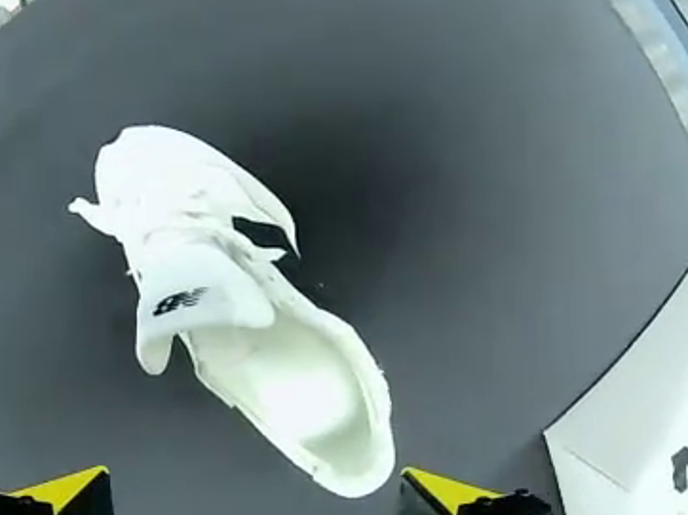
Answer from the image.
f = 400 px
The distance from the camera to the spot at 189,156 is 25.4 cm.
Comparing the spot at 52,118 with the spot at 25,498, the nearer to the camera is the spot at 25,498.
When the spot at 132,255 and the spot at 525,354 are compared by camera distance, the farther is the spot at 525,354.
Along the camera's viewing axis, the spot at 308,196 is 31.4 cm out.
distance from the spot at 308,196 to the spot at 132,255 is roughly 15.5 cm
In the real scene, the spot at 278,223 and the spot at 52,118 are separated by 23.6 cm, point to point.
